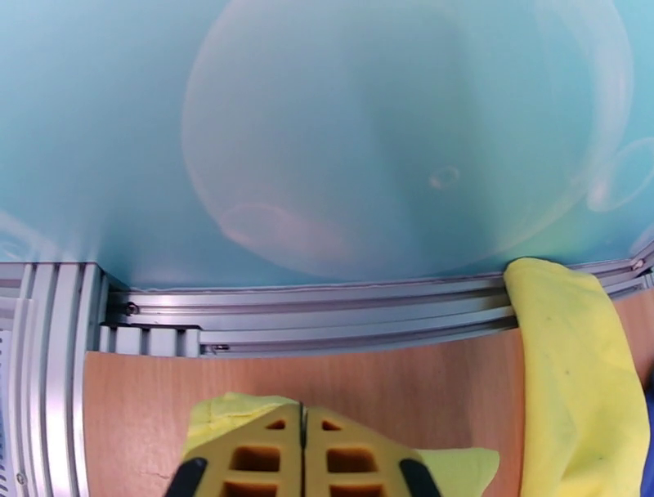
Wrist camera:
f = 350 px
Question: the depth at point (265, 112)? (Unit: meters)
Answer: 0.138 m.

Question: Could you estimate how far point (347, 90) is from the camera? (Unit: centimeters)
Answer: 13.0 cm.

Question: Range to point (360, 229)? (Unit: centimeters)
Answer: 22.4 cm.

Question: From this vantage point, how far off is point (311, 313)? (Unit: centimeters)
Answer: 28.3 cm.

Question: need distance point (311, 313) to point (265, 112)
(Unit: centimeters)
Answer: 18.3 cm.

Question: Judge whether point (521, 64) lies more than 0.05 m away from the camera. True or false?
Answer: True.

